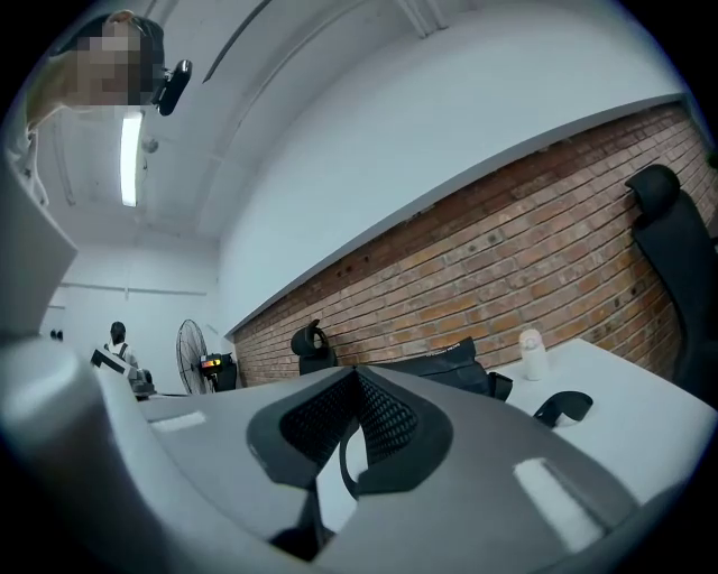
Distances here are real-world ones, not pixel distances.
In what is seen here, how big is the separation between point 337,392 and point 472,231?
0.71m

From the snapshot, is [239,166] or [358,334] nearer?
[358,334]

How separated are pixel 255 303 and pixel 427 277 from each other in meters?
1.33

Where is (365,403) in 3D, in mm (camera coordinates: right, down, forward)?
(4, 74, 92)

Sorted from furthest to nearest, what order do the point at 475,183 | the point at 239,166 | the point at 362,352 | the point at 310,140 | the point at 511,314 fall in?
1. the point at 239,166
2. the point at 310,140
3. the point at 362,352
4. the point at 475,183
5. the point at 511,314

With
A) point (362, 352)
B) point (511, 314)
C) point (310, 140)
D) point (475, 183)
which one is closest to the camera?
point (511, 314)

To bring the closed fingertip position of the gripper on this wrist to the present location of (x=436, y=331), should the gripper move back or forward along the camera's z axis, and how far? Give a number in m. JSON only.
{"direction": "forward", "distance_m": 0.515}

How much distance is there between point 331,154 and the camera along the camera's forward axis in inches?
33.77

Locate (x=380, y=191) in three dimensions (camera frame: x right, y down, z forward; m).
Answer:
(0.093, -0.389, 0.651)

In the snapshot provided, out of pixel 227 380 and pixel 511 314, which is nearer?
pixel 511 314

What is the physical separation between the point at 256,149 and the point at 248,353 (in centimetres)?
235.7

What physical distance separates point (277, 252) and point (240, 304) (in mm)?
879

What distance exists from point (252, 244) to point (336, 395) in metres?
1.69

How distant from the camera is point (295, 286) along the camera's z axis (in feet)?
3.52

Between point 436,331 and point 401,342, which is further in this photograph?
point 401,342

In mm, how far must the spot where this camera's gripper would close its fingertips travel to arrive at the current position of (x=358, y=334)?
761

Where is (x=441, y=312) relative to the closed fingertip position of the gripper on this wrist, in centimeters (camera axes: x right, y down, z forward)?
(33.1, 5.7, 51.1)

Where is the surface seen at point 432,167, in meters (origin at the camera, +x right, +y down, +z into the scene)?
(0.274, -0.434, 0.526)

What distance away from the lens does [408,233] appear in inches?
28.27

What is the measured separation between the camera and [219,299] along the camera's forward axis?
7.142 feet

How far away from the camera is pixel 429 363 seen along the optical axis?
344mm

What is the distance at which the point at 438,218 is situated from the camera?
2.115 feet

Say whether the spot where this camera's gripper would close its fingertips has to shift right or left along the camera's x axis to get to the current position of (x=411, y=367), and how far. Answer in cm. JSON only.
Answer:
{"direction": "right", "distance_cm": 13.0}

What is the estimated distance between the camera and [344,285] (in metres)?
0.91

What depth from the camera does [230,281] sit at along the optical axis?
1799 millimetres

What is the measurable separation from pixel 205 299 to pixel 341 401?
3.05m

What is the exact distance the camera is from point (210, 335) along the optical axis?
192.5cm
